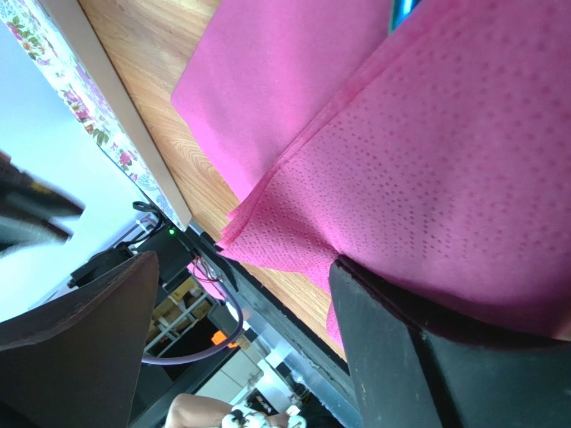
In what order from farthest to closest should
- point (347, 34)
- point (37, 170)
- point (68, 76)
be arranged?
1. point (37, 170)
2. point (68, 76)
3. point (347, 34)

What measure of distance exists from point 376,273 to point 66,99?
44.1cm

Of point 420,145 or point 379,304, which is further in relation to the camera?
point 379,304

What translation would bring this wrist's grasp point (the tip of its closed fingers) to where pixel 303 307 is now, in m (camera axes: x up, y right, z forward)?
(-0.054, 0.028, 0.144)

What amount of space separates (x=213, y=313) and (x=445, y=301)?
4.192 m

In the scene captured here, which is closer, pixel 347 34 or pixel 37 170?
pixel 347 34

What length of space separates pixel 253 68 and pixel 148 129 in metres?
0.186

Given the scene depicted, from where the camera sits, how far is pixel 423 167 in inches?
3.01

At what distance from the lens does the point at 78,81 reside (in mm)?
333

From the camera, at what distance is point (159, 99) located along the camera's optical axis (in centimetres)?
19.2

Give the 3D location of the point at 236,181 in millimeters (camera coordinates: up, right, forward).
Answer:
(16, -24, 184)

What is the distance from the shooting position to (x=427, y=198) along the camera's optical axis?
0.265ft

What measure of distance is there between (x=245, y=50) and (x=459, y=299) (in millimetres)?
81

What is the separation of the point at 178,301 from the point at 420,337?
558.0 centimetres

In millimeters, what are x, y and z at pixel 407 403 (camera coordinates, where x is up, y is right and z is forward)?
(-41, 26, 85)

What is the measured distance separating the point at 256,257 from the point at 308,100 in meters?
0.073

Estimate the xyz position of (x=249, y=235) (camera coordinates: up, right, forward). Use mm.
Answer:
(-8, -13, 140)

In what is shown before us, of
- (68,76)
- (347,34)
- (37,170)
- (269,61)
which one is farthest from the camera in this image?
(37,170)

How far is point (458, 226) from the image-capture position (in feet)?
0.261

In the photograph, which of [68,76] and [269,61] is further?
[68,76]

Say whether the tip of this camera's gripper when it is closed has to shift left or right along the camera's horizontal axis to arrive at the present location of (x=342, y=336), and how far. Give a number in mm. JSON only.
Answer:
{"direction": "right", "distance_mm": 36}

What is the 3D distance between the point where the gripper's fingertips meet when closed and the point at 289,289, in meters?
0.139

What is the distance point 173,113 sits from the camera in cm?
19.1

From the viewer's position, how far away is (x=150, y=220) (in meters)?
0.534

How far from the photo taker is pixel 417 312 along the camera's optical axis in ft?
0.289

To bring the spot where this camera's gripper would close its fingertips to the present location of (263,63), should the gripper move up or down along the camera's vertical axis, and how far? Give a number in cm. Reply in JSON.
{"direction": "up", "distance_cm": 5.5}

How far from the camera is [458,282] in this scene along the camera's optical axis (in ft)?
0.294
